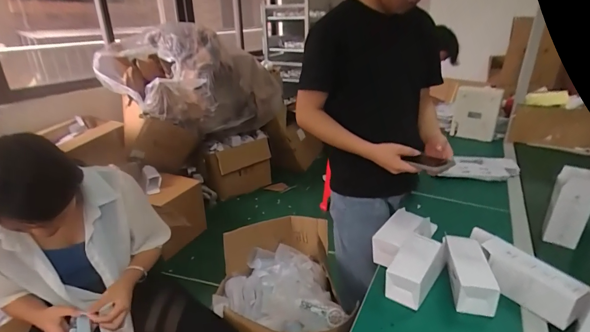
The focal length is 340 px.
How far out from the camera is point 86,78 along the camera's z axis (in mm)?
2224

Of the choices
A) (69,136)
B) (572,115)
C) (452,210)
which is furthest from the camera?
(69,136)

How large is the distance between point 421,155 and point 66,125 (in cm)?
185.4

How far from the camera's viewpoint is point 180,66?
170.7cm

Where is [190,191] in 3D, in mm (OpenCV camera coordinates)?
(-667, 164, 2151)

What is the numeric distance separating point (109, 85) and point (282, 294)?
55.18 inches

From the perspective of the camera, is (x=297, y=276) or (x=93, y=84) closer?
(x=297, y=276)

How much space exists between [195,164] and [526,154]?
201.7cm

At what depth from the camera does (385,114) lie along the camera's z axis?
1162mm

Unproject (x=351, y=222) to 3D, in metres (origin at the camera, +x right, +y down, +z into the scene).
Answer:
(0.191, 0.191, 1.140)

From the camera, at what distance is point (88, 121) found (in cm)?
177.6

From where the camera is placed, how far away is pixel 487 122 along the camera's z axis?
1656 mm

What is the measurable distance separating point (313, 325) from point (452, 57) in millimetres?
1765

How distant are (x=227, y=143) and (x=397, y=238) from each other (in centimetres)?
196.3

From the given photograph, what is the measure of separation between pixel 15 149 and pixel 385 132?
1.06m

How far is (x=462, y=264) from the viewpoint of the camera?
73.1 cm

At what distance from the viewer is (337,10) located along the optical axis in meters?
1.10

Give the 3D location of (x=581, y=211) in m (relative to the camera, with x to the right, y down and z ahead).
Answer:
(0.715, 0.114, 0.843)

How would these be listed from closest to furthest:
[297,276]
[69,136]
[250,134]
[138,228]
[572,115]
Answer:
[138,228] < [297,276] < [572,115] < [69,136] < [250,134]

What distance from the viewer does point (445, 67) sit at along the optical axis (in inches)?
83.94

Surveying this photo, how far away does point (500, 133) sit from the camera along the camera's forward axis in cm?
175.3

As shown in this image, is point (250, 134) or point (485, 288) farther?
point (250, 134)

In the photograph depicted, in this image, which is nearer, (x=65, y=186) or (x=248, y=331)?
(x=65, y=186)
